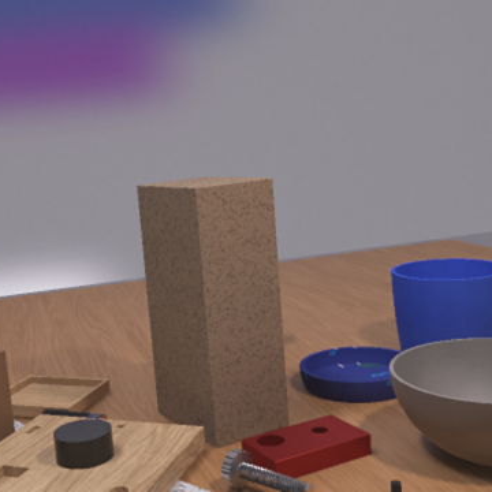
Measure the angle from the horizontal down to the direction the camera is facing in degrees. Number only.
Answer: 9
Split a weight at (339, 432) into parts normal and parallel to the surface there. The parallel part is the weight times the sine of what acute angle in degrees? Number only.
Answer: 0
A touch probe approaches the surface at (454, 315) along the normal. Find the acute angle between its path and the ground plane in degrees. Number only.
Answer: 4
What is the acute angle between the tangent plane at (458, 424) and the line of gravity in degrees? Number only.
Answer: 17
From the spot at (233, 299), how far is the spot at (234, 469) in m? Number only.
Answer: 0.14
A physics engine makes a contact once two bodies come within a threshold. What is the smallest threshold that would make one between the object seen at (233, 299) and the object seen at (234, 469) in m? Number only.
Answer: 0.06
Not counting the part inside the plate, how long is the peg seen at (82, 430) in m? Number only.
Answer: 0.02
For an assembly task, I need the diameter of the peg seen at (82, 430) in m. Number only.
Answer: 0.05
